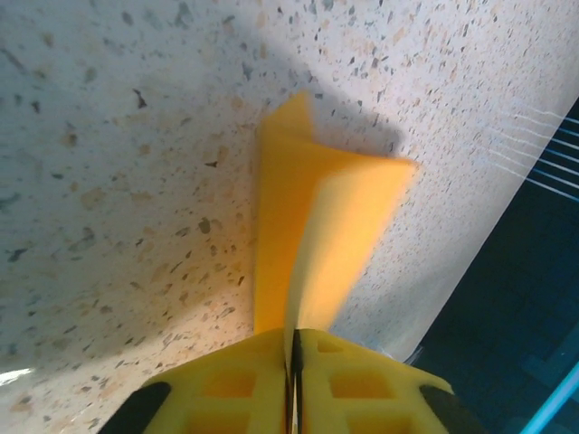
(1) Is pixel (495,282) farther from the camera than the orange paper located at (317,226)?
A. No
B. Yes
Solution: B.
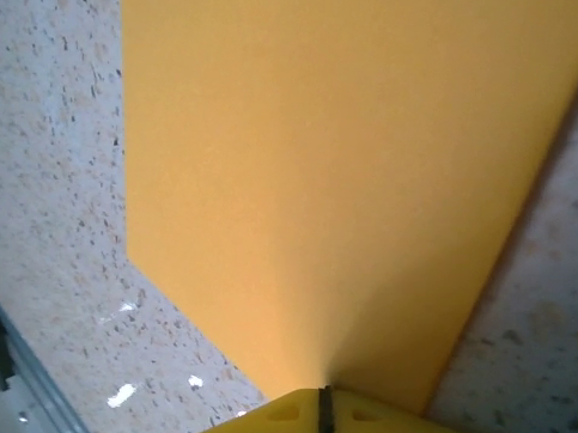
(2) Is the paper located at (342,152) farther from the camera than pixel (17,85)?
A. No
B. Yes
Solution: A.
